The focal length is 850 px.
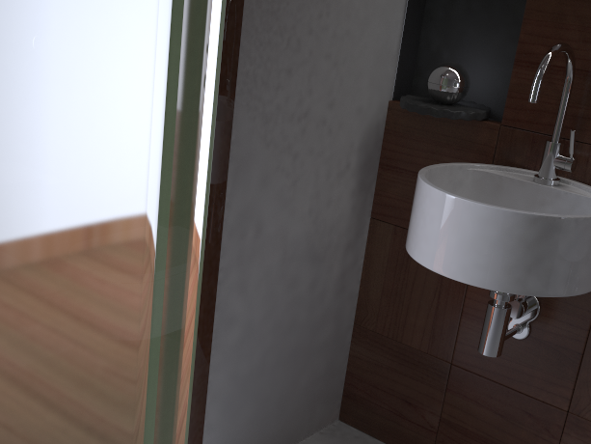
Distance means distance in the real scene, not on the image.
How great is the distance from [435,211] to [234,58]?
0.51 meters

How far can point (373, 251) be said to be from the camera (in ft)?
7.77

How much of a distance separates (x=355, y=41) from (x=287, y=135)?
0.98 feet

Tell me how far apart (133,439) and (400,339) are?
1.75 metres

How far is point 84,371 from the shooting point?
0.60 meters

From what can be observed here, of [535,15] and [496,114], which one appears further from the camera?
[496,114]

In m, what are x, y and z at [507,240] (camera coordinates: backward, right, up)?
(-1.69, 0.41, -0.04)

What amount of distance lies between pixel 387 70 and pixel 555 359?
0.82 m

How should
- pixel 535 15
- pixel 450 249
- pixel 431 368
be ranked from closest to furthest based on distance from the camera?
pixel 450 249 → pixel 535 15 → pixel 431 368

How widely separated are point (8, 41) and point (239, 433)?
1780mm

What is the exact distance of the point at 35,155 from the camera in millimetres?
517

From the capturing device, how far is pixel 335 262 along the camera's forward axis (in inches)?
89.6

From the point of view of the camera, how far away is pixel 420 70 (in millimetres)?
2326

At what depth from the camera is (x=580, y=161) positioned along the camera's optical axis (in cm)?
199

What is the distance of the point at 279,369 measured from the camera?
2203mm

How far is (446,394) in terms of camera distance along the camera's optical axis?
2.29m

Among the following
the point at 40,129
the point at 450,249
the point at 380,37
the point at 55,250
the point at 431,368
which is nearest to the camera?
the point at 40,129

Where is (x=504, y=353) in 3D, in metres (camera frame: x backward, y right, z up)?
(-2.17, 0.52, -0.33)

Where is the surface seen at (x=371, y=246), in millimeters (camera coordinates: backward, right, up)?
(-2369, 208, -68)

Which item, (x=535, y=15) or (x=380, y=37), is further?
(x=380, y=37)

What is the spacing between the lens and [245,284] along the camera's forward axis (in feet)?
6.52

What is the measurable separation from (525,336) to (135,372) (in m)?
1.64
